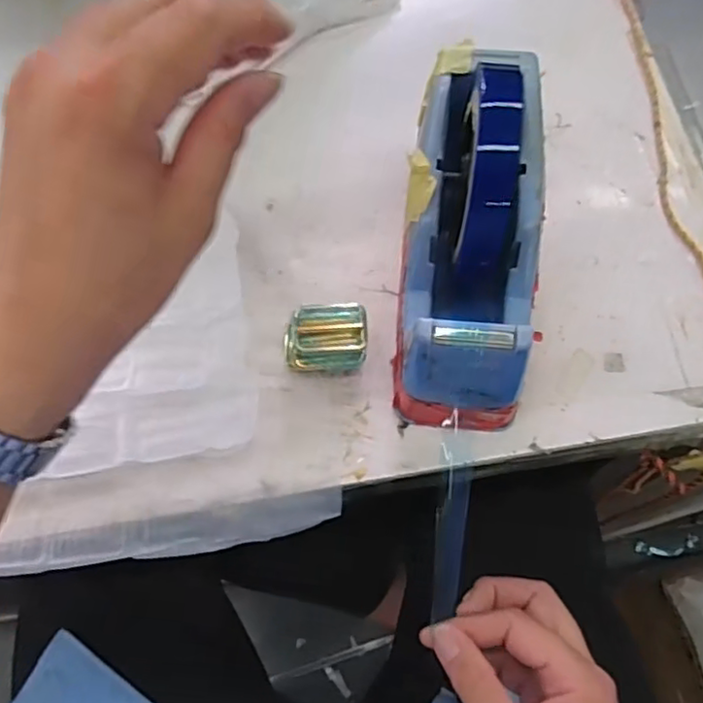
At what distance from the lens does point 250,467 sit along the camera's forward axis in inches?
14.59

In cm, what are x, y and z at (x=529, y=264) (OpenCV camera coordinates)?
(9.7, -4.7, 34.9)

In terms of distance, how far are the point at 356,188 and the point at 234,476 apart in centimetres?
22.0

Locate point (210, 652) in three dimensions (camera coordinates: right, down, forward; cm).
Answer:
(-12.5, 26.7, 54.1)

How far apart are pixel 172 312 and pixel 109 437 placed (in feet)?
0.29

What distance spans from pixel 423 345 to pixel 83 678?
13.80 inches

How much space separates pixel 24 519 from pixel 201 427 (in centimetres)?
11.6

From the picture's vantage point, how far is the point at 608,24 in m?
0.49

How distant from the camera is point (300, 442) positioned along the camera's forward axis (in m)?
0.38

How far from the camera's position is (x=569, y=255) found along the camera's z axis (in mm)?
425

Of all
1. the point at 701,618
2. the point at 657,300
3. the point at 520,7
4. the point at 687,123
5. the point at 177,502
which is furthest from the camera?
the point at 701,618

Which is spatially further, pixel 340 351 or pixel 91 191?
pixel 340 351

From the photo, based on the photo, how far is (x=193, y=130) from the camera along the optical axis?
250 millimetres

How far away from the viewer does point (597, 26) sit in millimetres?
491

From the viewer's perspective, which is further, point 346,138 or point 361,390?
point 346,138

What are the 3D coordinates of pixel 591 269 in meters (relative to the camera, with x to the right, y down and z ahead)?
(0.157, -0.053, 0.419)

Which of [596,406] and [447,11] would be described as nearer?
[596,406]

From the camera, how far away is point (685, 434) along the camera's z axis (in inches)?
15.18

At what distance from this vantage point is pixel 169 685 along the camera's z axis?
1.740 ft

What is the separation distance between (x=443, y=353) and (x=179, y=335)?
18.1 centimetres

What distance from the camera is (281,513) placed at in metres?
0.37

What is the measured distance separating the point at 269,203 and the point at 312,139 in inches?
2.46

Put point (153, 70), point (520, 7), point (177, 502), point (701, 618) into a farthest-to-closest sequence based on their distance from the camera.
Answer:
point (701, 618) > point (520, 7) > point (177, 502) > point (153, 70)
